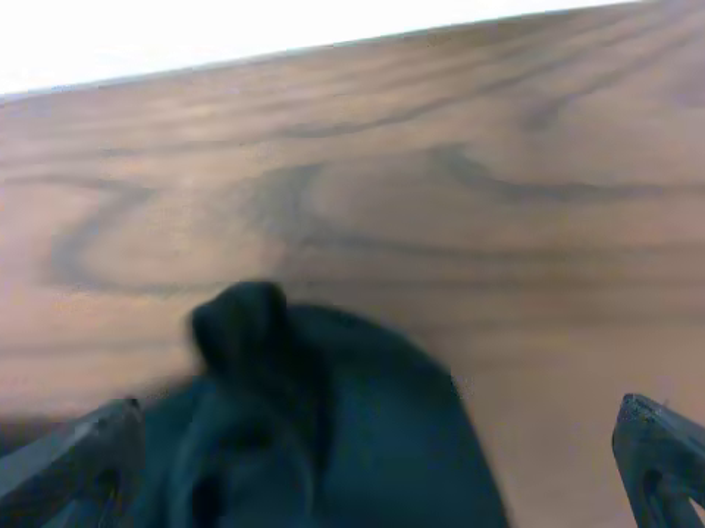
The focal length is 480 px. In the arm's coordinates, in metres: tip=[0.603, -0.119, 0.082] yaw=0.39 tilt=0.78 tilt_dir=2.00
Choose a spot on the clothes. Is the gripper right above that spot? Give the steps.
Clothes: pixel (307, 426)
Where the gripper would land: (385, 435)
Offset right in the image ≈ -0.028 m
Offset up in the image ≈ 0.003 m
Image right, in the arm's axes = (cos(yaw), sin(yaw)) = (cos(0.39), sin(0.39)) = (0.925, 0.380)
Image up, in the arm's axes = (-sin(yaw), cos(yaw)) = (-0.380, 0.925)
Move = offset right * image right + offset up * image up = -0.028 * (0.925, 0.380) + 0.003 * (-0.380, 0.925) = (-0.027, -0.008) m
New position = tip + move = (0.603, -0.119) + (-0.027, -0.008) = (0.576, -0.127) m
Distance to move = sqrt((-0.027)^2 + (-0.008)^2) = 0.028 m
Lined up (within 0.02 m)? 0.028 >= 0.02, so no
